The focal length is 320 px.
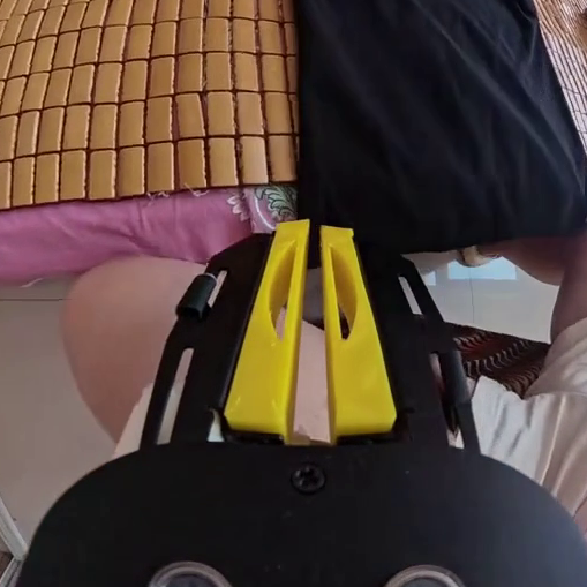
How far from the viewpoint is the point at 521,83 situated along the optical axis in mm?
288

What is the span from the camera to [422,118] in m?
0.268

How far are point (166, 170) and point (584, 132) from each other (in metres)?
0.603

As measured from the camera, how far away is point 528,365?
14.26 inches

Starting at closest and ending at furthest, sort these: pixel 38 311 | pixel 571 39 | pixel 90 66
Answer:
1. pixel 90 66
2. pixel 571 39
3. pixel 38 311

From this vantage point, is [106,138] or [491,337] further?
[491,337]

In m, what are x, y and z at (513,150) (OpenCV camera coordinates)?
(0.254, -0.154, 0.294)

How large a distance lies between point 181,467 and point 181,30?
309mm

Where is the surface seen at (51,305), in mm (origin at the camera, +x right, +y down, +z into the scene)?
(-533, 51, 617)

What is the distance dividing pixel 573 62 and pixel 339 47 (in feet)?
1.711

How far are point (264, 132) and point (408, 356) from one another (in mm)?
223

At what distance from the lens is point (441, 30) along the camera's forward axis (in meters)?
0.262

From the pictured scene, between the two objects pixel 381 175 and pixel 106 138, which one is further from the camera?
pixel 381 175

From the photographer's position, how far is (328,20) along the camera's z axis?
0.235 meters

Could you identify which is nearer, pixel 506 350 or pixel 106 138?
pixel 106 138

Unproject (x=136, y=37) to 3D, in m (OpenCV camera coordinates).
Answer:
(-0.145, -0.212, 0.207)

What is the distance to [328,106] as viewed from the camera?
0.243m

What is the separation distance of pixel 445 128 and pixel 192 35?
10.27 inches

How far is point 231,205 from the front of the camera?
0.801 ft

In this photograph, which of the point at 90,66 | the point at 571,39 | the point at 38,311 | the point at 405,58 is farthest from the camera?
the point at 38,311

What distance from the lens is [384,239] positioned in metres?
0.293

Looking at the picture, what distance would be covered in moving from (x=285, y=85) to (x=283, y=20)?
78 mm

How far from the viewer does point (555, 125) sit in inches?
12.15
